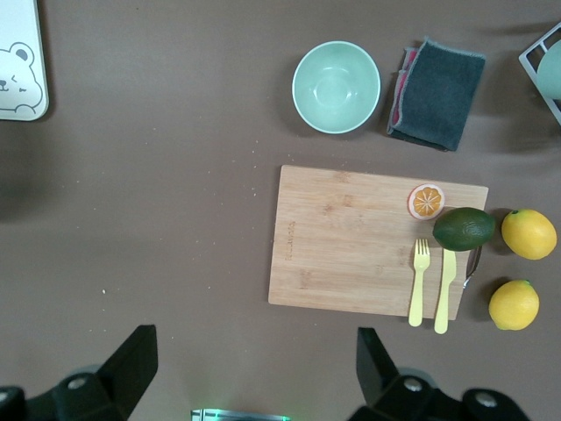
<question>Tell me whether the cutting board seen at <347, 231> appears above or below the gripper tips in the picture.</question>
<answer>above</answer>
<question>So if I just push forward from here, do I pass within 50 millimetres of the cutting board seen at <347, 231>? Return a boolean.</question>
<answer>false</answer>
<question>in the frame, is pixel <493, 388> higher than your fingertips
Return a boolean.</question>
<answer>false</answer>
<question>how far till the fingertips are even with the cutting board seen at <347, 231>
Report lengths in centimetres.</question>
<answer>38.6 centimetres</answer>
